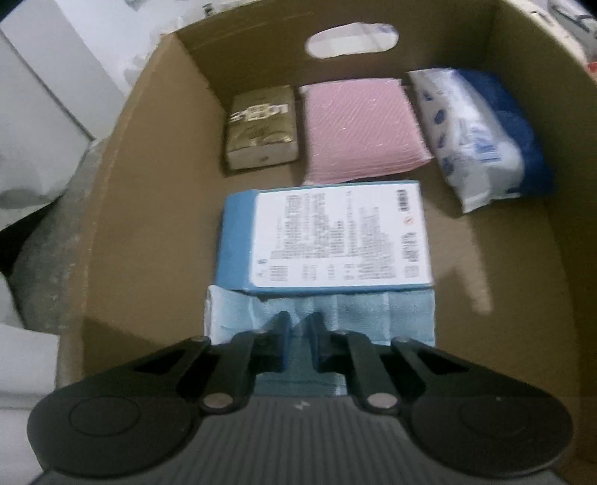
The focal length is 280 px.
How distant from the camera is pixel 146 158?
0.131m

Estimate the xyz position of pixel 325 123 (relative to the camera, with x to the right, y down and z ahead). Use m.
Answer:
(0.019, -0.093, 0.181)

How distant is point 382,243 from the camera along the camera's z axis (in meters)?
0.150

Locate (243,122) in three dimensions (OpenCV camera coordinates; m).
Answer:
(-0.044, -0.108, 0.205)

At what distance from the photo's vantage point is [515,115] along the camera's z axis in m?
0.142

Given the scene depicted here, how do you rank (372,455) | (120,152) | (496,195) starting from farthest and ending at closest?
(496,195) → (120,152) → (372,455)

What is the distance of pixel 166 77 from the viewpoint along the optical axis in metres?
0.150

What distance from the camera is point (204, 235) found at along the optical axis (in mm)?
178

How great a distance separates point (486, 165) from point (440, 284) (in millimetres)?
81

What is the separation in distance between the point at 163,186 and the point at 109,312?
8.0 centimetres

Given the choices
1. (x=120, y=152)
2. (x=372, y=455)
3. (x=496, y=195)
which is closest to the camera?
(x=372, y=455)

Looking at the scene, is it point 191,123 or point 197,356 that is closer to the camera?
point 197,356

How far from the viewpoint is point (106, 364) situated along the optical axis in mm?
86

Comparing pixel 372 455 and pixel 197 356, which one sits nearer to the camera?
pixel 372 455

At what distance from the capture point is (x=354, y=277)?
148mm

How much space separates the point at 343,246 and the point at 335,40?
0.567ft

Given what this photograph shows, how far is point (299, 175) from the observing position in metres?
0.203

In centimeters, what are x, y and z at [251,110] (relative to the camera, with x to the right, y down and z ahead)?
(-3.9, -12.1, 20.9)

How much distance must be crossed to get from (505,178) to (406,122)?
7.9 cm

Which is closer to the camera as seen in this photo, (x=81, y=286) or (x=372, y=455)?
(x=372, y=455)

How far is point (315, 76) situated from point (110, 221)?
0.202 m

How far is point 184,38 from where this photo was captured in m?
0.162

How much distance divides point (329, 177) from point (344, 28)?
0.132 m
